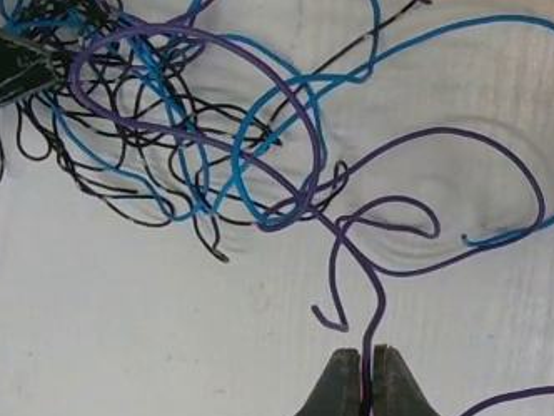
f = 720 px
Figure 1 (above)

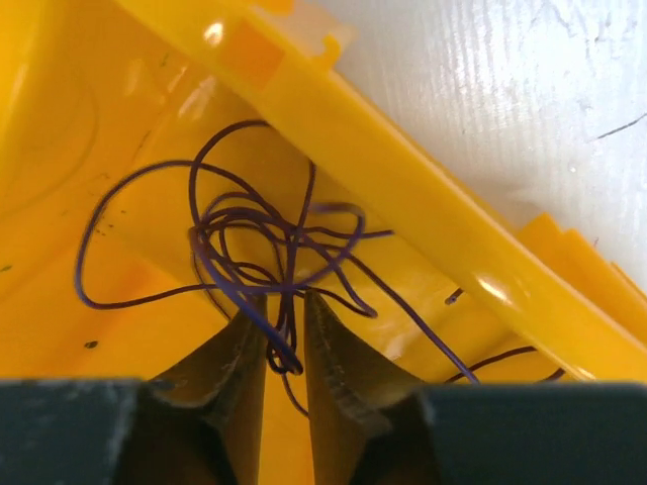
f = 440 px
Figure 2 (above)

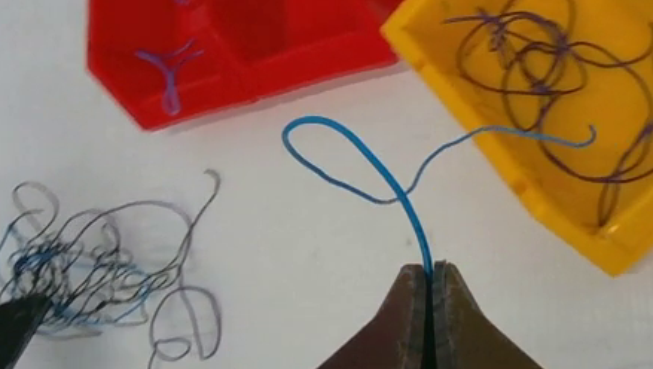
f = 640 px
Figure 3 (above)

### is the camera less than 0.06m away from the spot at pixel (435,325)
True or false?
false

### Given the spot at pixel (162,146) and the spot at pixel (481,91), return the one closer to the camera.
spot at pixel (481,91)

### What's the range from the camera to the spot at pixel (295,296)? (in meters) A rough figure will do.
0.48

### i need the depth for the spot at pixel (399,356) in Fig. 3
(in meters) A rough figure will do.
0.09

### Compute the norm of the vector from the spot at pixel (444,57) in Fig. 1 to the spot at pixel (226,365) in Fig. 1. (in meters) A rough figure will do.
0.15

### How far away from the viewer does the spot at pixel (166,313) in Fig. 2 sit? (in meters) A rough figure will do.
0.15

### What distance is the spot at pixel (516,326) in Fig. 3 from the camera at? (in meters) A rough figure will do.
0.37

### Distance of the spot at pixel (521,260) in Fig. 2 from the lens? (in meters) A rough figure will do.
0.06

